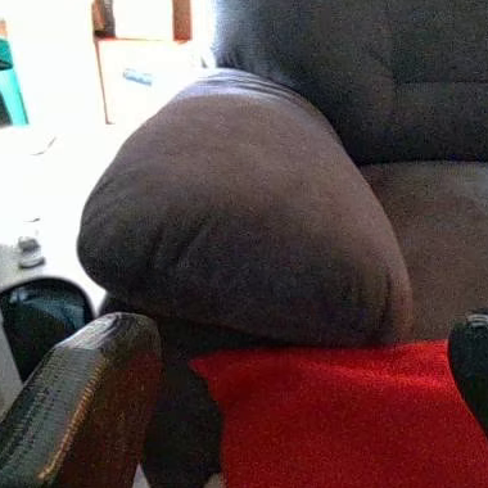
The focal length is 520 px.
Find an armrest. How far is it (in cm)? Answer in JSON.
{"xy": [234, 217], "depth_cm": 34.4}
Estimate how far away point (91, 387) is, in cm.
6.8
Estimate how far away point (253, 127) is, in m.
0.451
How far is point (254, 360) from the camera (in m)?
0.384
